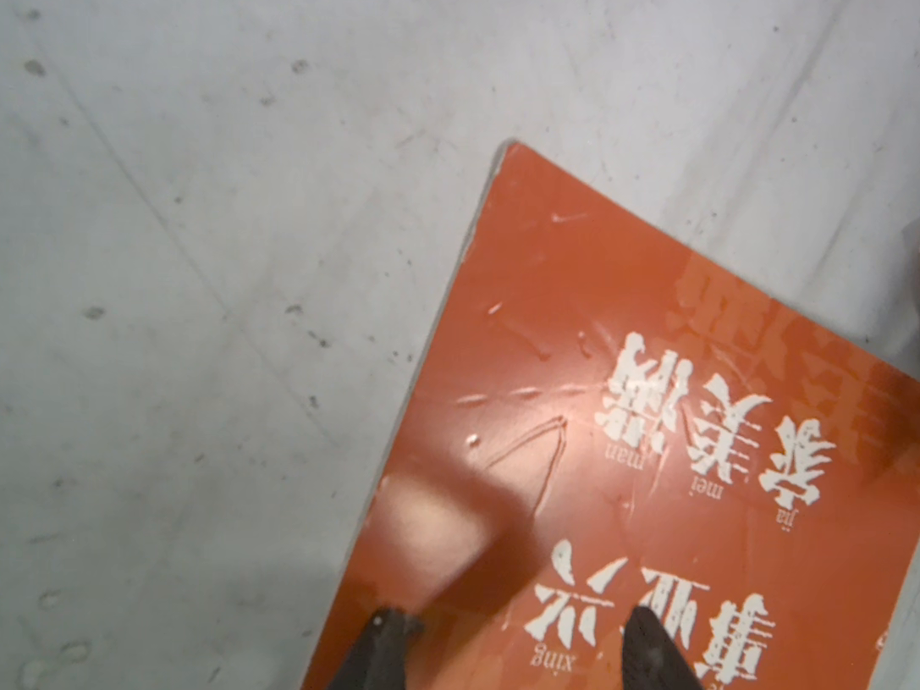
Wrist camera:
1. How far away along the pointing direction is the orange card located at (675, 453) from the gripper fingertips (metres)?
0.033
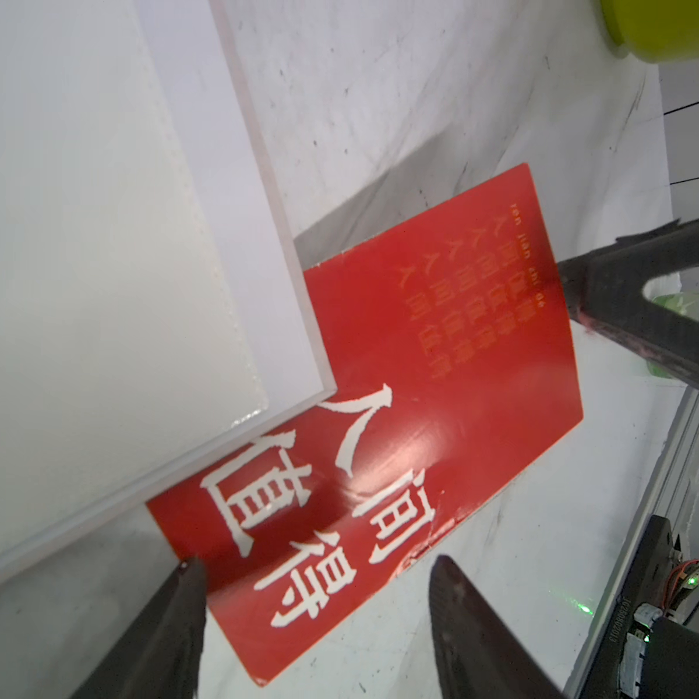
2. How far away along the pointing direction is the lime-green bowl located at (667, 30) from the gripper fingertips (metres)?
0.187
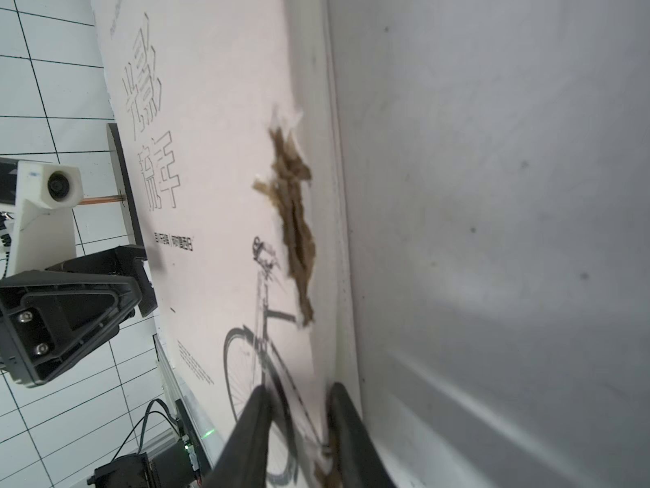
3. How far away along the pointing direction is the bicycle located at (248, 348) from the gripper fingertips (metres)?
0.024
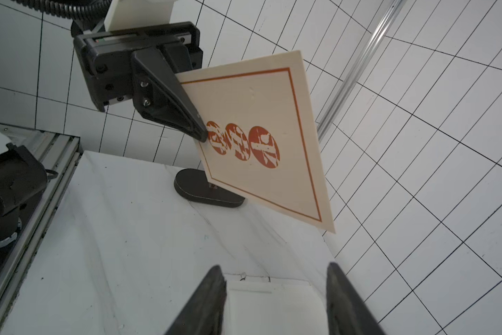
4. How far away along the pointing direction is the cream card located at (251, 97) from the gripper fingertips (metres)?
0.081
